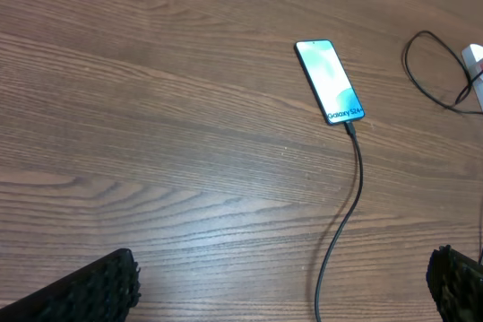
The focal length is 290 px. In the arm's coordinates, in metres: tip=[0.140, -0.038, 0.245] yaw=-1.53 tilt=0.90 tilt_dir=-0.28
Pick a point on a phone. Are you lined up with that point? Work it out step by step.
Phone: at (339, 102)
Where the gripper would land if it went straight down: (188, 273)
Gap right in the picture ≈ 0.205 m
Gap up in the picture ≈ 0.263 m
Picture right, in the arm's axes = (cos(yaw), sin(yaw)) = (cos(-1.53), sin(-1.53)) = (0.041, -0.999)
Picture up, in the arm's axes = (-sin(yaw), cos(yaw)) = (0.999, 0.041)
Move = gap right * picture right + gap up * picture up = 0.205 * (0.041, -0.999) + 0.263 * (0.999, 0.041) = (0.271, -0.194) m
Goal = tip + move = (0.140, -0.038) + (0.271, -0.194) = (0.411, -0.232) m
Distance to move = sqrt(0.271^2 + (-0.194)^2) = 0.333 m
Lined up (within 0.02 m)? 0.333 >= 0.02, so no
